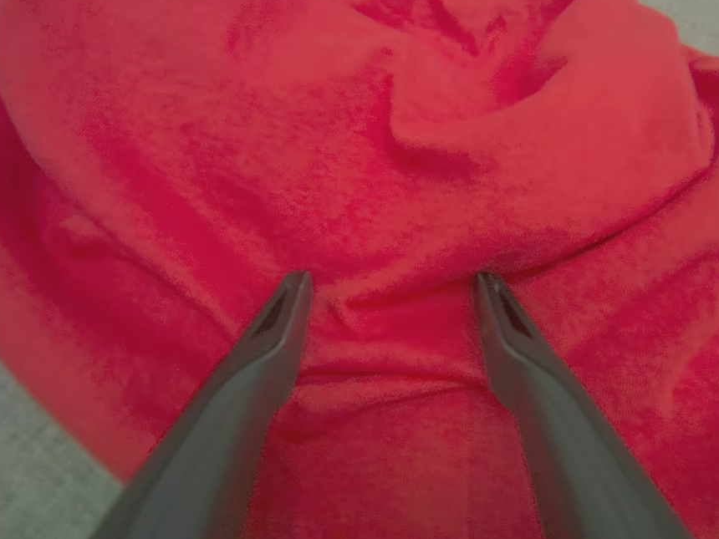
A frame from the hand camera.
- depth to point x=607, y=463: 6 centimeters.
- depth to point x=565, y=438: 7 centimeters.
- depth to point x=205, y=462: 6 centimeters.
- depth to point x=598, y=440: 6 centimeters.
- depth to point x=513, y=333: 8 centimeters.
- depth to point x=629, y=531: 5 centimeters.
